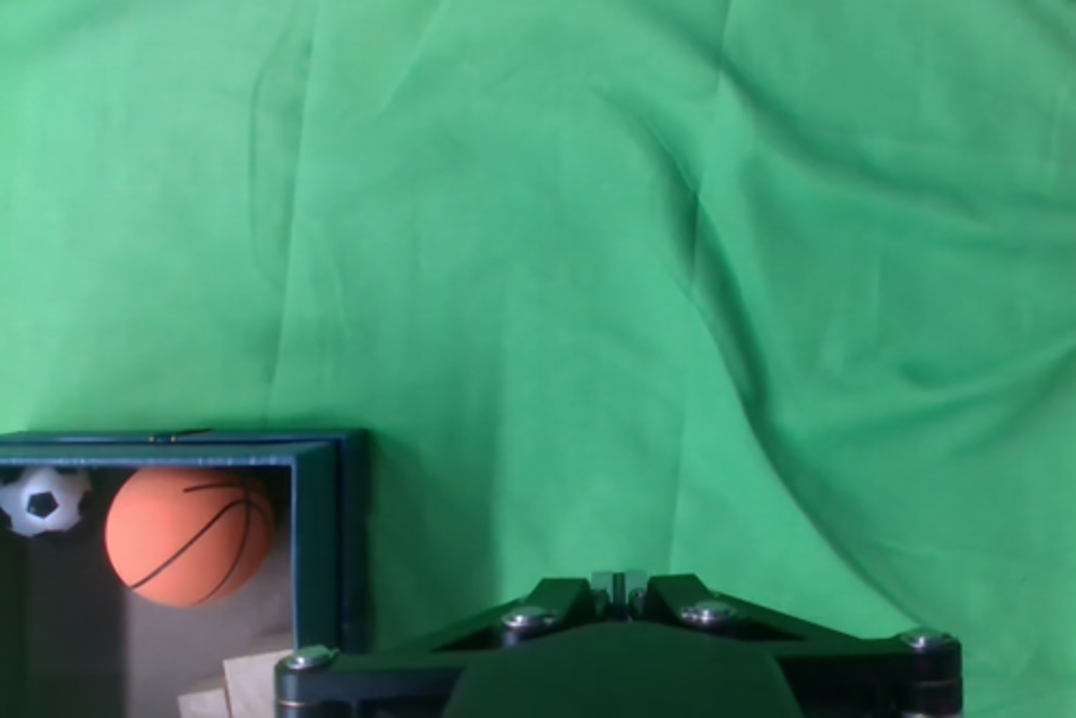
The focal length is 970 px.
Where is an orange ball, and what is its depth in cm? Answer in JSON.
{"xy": [189, 534], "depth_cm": 35.4}
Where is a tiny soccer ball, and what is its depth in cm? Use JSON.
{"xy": [39, 502], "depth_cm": 37.8}
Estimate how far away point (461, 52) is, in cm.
42.6
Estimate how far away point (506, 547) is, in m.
0.42
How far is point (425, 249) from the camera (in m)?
0.42
